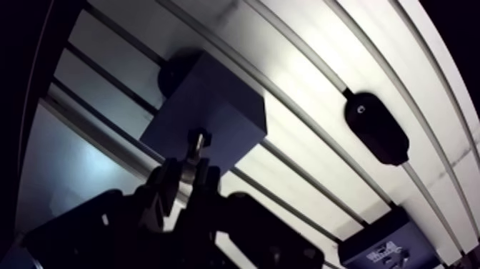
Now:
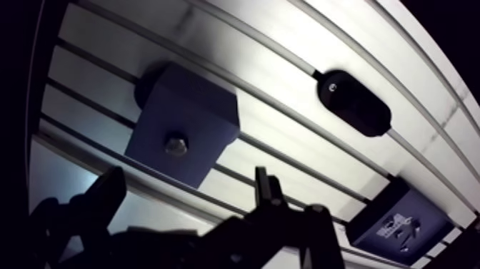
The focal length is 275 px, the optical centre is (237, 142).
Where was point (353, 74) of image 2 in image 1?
[382, 100]
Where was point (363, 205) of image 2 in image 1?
[361, 227]
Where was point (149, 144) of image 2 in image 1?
[168, 134]
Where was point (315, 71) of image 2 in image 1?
[346, 89]
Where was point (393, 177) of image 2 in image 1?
[395, 206]
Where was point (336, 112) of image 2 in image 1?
[359, 135]
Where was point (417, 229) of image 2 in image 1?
[405, 259]
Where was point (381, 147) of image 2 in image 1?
[392, 175]
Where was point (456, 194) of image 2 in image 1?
[448, 232]
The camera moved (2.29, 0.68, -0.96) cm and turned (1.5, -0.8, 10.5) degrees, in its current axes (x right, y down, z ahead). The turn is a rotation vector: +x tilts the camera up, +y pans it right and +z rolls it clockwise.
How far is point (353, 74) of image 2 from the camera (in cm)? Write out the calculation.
Same point in image 1: (382, 100)
Lens distortion: too large to triangulate
Depth by eye ≈ 26.7 cm
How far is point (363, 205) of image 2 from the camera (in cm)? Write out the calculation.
Same point in image 1: (361, 227)
Lens distortion: too large to triangulate
Depth by eye ≈ 36.7 cm
